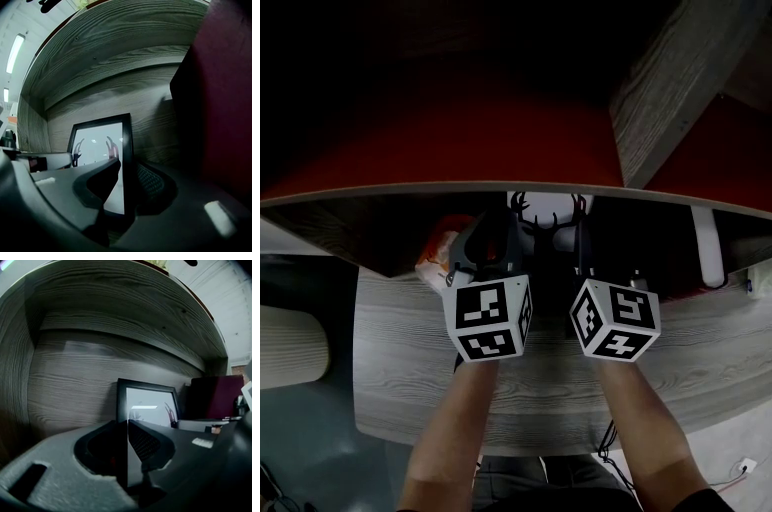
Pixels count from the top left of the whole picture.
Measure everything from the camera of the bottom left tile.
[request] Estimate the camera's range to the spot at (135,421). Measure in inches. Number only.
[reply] 4
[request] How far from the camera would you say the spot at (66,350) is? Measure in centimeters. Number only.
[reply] 11
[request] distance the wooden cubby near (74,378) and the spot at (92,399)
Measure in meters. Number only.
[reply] 0.05
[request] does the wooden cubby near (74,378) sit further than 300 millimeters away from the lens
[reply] Nope.
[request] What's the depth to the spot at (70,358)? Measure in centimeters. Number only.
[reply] 12
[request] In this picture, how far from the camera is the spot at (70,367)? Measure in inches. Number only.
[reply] 5
